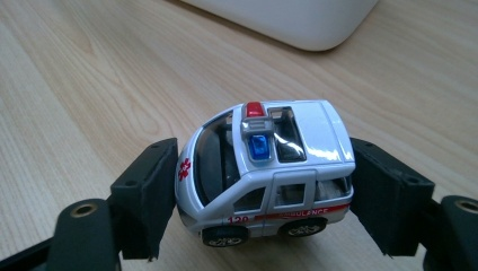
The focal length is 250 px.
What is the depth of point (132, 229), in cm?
6.6
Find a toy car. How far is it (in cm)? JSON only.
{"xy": [266, 163], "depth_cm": 7.2}
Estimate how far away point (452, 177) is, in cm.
13.8
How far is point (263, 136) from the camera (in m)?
0.07
